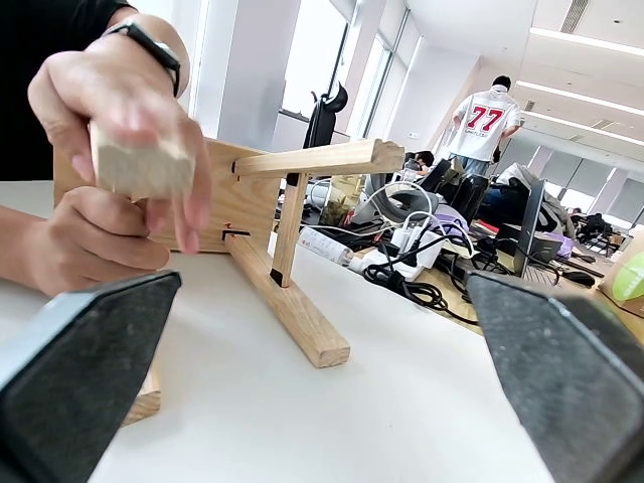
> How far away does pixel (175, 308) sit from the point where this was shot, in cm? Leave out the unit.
29.5
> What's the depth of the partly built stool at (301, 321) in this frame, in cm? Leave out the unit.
29.8
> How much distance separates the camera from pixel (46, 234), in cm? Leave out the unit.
20.8
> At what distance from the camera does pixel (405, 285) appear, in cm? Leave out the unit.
47.1
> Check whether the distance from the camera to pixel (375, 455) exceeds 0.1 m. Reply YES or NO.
YES.
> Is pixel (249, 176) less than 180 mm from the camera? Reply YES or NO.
NO.
